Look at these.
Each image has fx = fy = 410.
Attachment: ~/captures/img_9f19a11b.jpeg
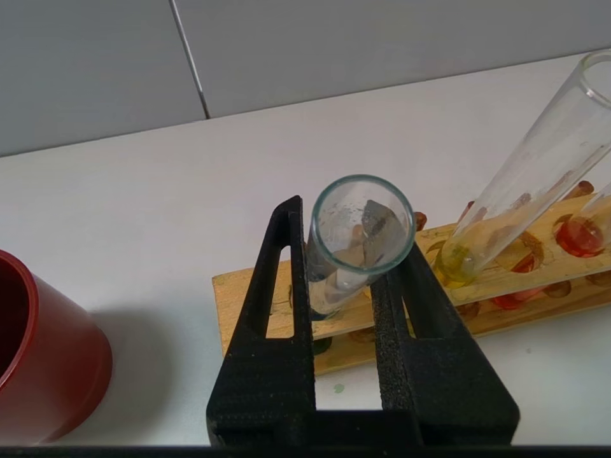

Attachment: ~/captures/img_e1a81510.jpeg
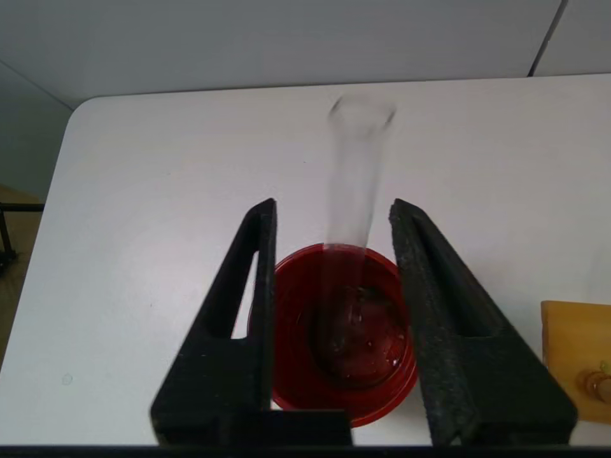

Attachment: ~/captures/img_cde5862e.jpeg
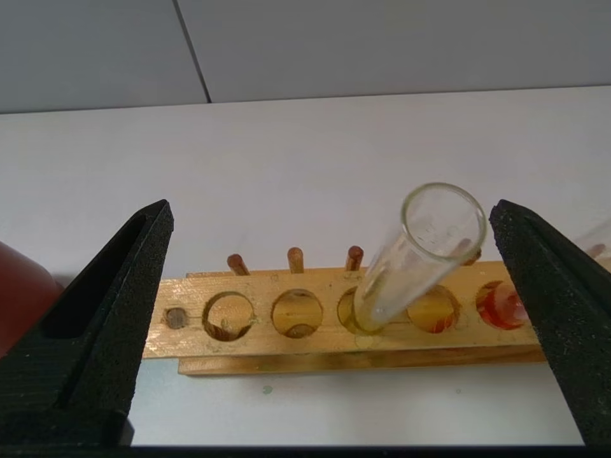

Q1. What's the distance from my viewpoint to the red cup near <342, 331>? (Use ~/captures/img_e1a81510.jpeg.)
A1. 27.1cm

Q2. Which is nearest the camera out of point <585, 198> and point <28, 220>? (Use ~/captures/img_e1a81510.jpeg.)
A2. Point <585, 198>

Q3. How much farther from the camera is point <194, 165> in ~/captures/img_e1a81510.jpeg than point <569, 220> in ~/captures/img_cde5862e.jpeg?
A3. 4.7cm

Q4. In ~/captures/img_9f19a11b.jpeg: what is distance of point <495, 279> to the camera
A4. 17.0cm

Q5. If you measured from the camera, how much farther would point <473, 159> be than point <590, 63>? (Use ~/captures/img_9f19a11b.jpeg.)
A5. 22.2cm

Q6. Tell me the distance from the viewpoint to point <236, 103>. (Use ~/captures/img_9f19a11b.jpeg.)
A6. 34.1cm

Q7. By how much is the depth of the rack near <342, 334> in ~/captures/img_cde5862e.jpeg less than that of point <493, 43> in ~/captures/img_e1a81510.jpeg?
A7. 9.0cm

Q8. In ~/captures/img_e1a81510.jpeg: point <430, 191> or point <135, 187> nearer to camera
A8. Point <430, 191>

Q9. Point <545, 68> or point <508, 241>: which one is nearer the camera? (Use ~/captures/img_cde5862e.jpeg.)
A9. Point <508, 241>

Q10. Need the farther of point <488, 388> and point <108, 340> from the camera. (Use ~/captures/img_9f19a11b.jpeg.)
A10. Point <108, 340>

